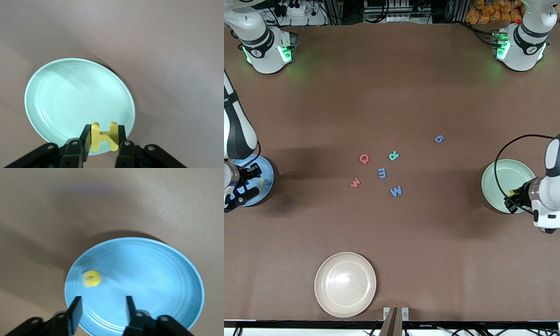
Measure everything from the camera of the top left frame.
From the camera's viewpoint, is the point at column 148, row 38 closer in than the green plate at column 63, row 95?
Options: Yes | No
Yes
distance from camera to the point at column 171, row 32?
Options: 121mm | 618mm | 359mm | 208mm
208mm
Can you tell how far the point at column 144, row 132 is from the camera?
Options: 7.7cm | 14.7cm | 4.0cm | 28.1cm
28.1cm
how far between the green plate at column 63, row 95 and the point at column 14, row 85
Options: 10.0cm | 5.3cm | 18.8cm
10.0cm
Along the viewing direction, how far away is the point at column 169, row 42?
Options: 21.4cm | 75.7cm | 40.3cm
21.4cm
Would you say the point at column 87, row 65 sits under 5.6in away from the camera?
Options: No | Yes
No
